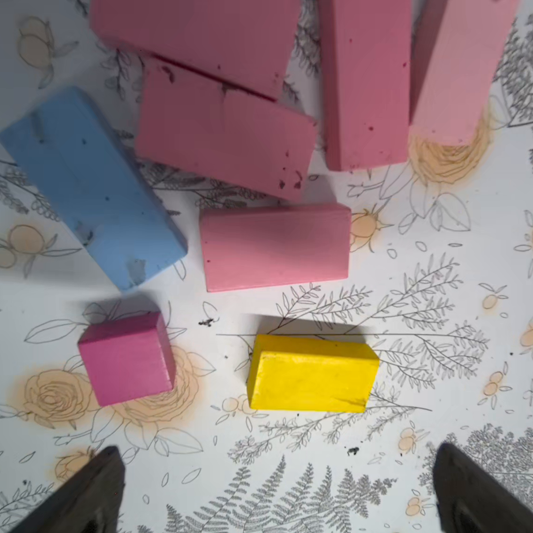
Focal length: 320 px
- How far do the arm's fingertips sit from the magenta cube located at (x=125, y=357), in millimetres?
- about 70 millimetres
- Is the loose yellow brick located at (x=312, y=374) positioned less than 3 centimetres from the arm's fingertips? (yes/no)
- no
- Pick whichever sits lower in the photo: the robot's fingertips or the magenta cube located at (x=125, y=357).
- the robot's fingertips
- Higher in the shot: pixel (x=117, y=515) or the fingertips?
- the fingertips
